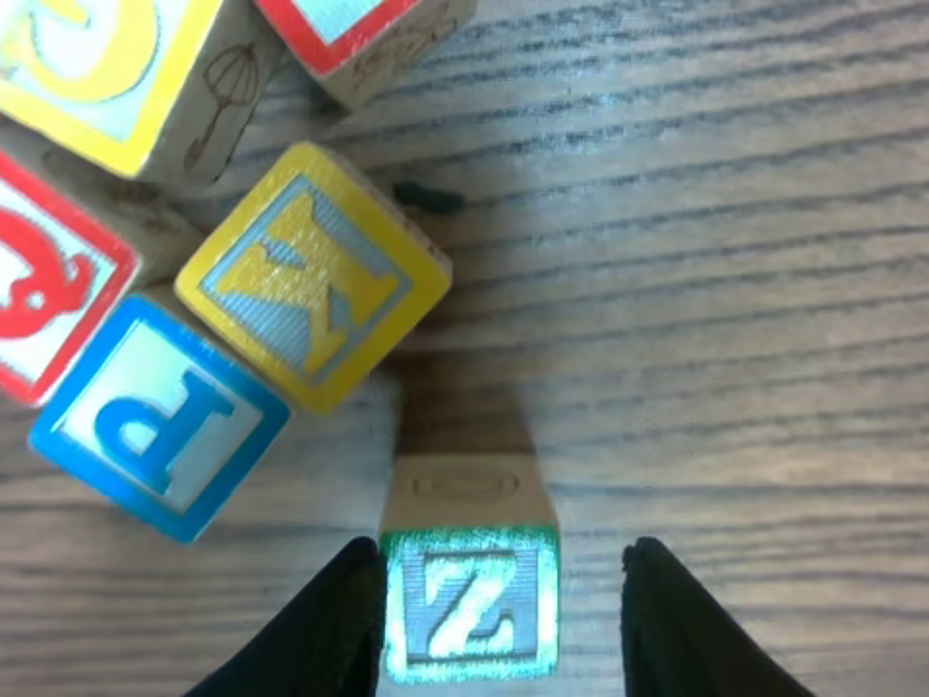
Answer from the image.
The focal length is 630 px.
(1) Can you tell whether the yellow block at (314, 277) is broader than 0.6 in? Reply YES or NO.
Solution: YES
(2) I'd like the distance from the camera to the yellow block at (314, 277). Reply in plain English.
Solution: Maybe 3.7 in.
